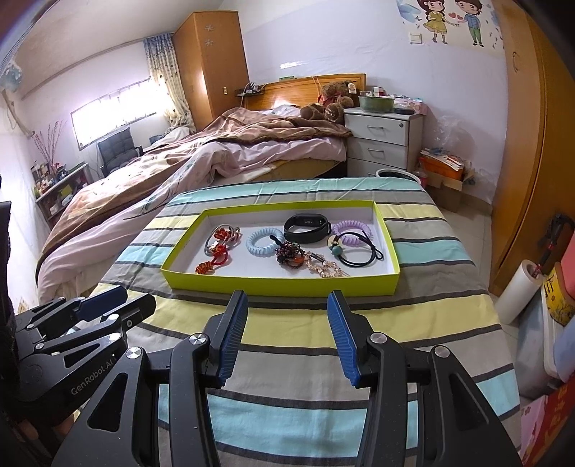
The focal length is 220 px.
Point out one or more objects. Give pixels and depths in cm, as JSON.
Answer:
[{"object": "yellow-green tray", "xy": [280, 287], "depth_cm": 22.5}]

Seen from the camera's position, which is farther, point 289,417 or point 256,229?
point 256,229

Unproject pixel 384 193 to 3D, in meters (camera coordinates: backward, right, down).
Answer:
(-0.385, 0.188, -0.092)

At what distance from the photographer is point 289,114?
154.8cm

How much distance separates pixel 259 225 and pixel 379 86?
158.5 cm

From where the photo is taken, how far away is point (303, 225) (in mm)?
332

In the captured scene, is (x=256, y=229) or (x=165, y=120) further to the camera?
(x=165, y=120)

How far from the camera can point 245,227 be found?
1.157ft

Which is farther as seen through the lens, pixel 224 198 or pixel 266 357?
pixel 224 198

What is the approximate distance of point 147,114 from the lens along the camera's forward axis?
209.3cm

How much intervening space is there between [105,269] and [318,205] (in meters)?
0.69

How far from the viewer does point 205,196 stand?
48.2cm

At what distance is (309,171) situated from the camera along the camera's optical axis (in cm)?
112.5

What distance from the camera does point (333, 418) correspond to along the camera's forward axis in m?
0.13

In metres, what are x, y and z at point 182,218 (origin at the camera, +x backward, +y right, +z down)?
(-0.422, -0.213, -0.048)

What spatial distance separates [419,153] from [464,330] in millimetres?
1399

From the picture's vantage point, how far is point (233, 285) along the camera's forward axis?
0.23m

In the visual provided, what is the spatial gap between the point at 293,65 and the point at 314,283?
2.22 meters
